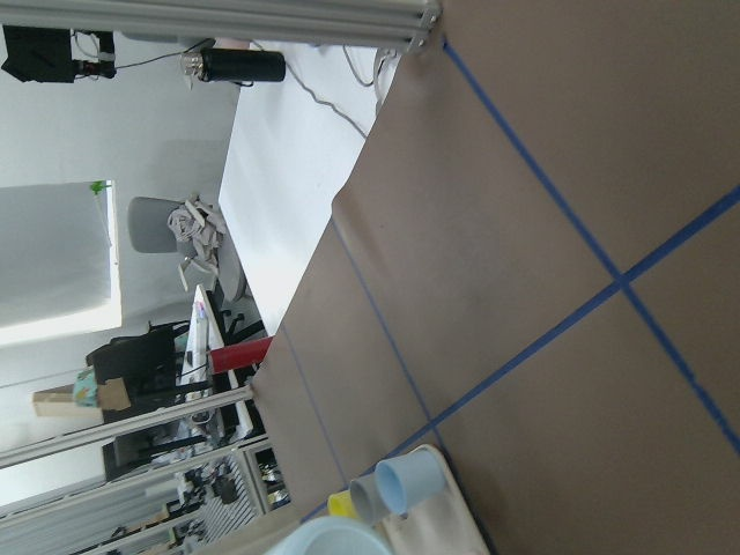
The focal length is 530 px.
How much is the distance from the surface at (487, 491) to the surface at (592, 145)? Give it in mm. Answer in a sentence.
I get 465 mm.

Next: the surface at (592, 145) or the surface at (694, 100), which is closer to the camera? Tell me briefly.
Looks like the surface at (694, 100).

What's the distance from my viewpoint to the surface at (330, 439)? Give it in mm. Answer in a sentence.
I'd estimate 1140 mm.

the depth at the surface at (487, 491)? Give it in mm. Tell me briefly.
710 mm from the camera.

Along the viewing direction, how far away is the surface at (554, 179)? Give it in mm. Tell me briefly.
Somewhere near 535 mm.

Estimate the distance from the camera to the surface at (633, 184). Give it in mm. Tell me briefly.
Roughly 465 mm.

